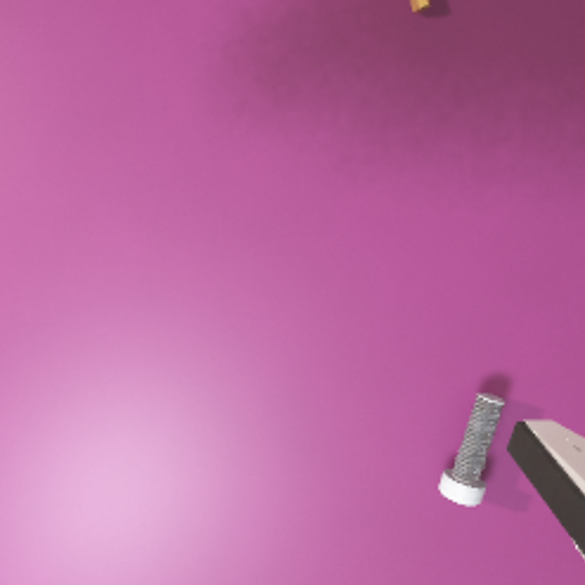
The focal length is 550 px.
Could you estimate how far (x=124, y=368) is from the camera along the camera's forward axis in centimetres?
18.8

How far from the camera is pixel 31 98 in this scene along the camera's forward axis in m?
0.179

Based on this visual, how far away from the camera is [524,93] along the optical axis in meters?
0.177

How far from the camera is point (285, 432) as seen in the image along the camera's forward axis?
189 mm

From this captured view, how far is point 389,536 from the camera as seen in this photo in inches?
7.58

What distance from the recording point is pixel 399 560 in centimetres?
19.3

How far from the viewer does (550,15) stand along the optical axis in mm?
175

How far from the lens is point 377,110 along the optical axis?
0.178m

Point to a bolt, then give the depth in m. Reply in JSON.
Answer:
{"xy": [472, 453], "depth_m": 0.179}
